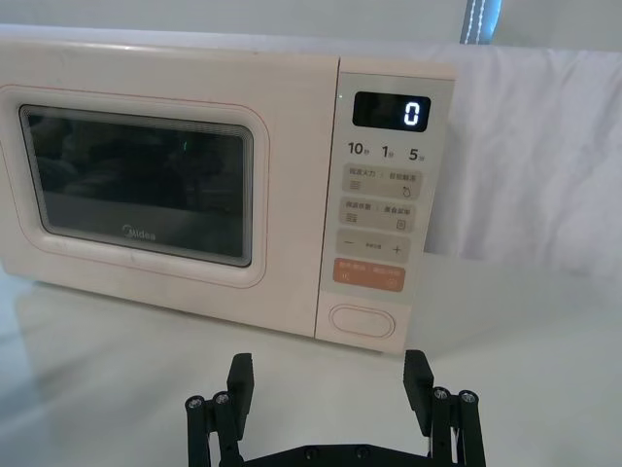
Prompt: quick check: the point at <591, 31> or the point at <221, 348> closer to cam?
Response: point at <221, 348>

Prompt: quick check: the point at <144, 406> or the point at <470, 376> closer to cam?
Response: point at <144, 406>

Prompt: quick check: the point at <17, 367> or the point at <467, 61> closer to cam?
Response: point at <17, 367>

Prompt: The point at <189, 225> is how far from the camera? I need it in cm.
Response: 35

